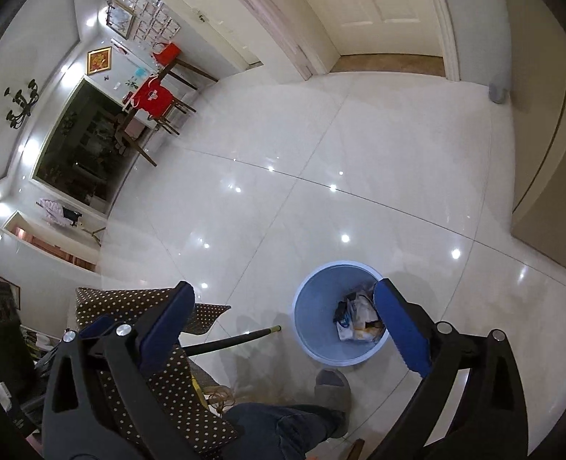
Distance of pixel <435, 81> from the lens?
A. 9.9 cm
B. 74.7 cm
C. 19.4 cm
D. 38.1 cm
B
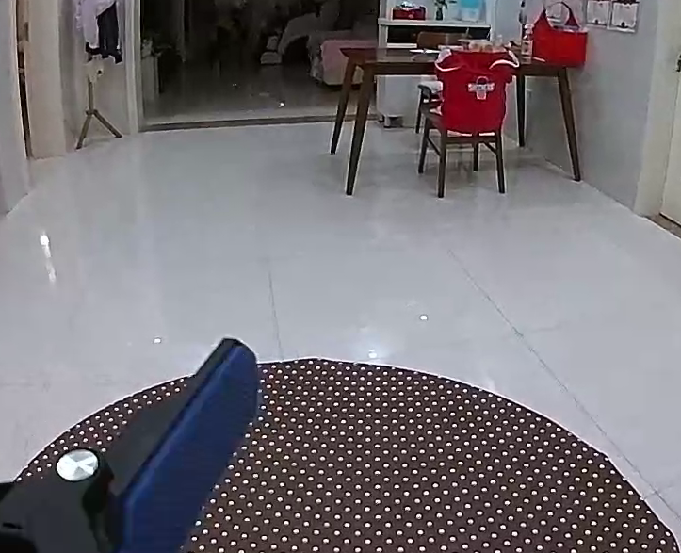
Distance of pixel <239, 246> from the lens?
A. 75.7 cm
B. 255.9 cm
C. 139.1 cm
B
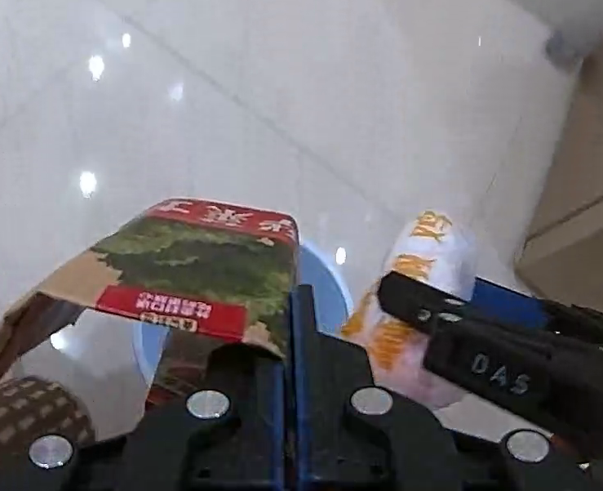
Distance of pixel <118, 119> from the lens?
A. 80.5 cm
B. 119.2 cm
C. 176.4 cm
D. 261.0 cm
A
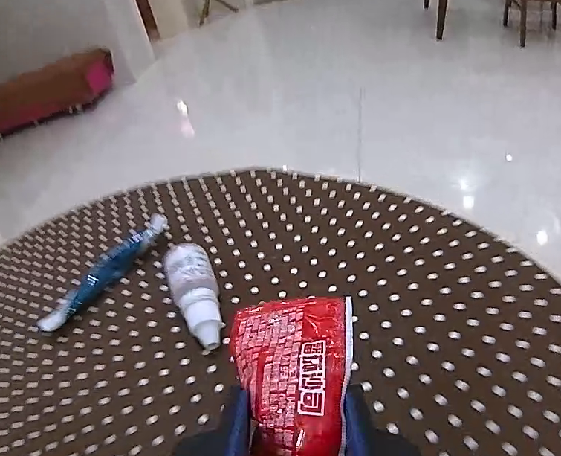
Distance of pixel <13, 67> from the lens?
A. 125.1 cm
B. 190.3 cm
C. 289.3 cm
C
